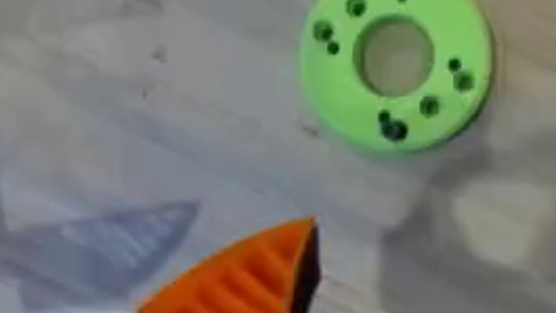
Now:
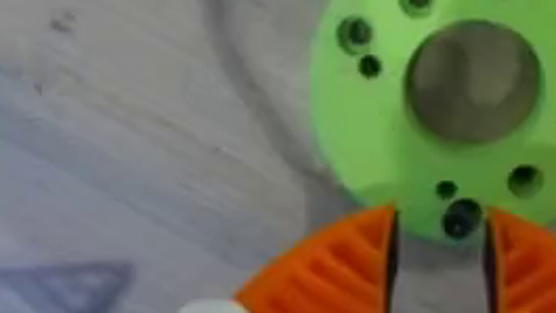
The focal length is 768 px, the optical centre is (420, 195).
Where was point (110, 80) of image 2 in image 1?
[186, 84]
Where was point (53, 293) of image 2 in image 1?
[148, 226]
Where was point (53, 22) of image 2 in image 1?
[154, 55]
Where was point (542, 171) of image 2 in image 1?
[439, 98]
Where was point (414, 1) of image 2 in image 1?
[355, 9]
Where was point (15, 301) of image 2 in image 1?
[125, 235]
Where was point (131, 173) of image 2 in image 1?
[198, 141]
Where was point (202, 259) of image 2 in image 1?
[242, 193]
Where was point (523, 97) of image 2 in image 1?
[428, 66]
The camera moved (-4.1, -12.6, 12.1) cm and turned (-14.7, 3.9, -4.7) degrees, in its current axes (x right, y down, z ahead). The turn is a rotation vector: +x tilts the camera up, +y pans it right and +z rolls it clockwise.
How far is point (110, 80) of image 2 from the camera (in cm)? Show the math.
Match in image 1: (186, 84)
Lens distortion: small
With the camera's turn undone = (186, 84) rotated by (14.7, -3.9, 4.7) degrees = (126, -159)
Parallax in y = -159 - 80 = -239 px
Pixels from centre = -159 - 195 = -354 px
Depth = (focal length * move down - pixels from centre * move ahead) / parallax = (768 * (-12.6) - (-354) * 12.1) / (-239) = (-9676.8 - (-4283.4)) / (-239) = -5393.4 / (-239) = 22.6 cm
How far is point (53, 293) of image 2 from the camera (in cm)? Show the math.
Match in image 1: (148, 226)
Lens distortion: small
With the camera's turn undone = (148, 226) rotated by (14.7, -3.9, 4.7) degrees = (86, -2)
Parallax in y = -2 - 293 = -295 px
Pixels from centre = -2 - 195 = -197 px
Depth = (focal length * move down - pixels from centre * move ahead) / parallax = (768 * (-12.6) - (-197) * 12.1) / (-295) = (-9676.8 - (-2383.7)) / (-295) = -7293.1 / (-295) = 24.7 cm
